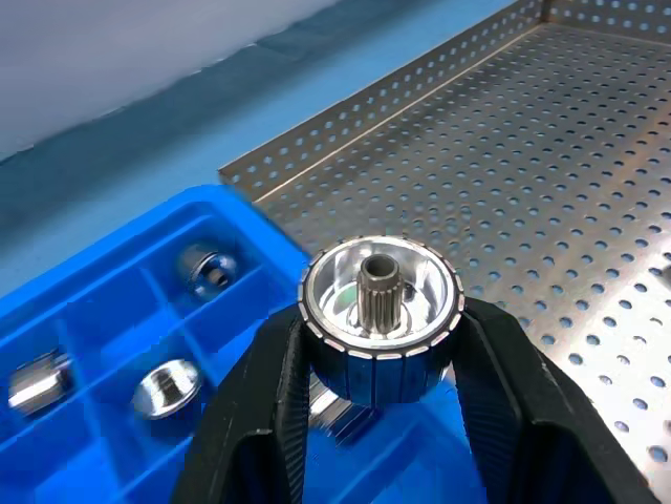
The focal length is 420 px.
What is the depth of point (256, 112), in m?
0.408
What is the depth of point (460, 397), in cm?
8.7
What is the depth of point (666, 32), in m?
0.359
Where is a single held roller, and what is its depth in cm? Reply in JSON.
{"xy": [380, 303], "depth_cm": 8.3}
